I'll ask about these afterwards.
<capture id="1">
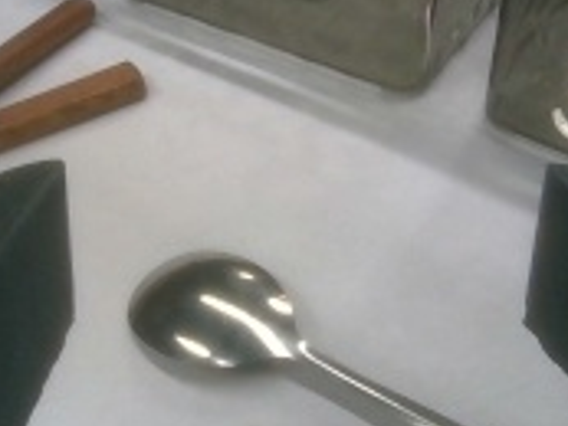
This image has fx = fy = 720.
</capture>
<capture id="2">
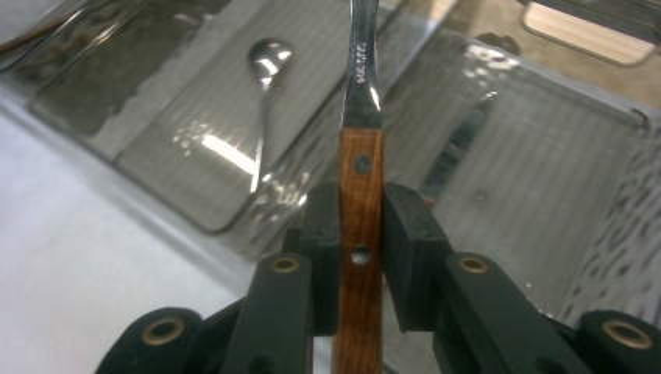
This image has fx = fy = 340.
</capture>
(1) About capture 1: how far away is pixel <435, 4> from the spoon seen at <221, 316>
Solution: 12.1cm
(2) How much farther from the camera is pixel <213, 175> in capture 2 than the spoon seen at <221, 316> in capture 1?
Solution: 5.4cm
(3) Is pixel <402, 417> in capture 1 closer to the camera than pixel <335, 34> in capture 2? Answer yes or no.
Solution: yes
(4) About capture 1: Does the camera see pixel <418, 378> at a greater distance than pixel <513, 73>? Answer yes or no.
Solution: no
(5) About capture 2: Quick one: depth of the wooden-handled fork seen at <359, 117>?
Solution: 8.8cm
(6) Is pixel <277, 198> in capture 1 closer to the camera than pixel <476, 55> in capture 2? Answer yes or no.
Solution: yes
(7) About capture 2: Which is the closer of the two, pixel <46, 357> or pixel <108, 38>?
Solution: pixel <46, 357>
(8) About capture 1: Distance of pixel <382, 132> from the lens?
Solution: 24.7cm
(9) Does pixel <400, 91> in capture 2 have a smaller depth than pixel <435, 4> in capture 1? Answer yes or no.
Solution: no
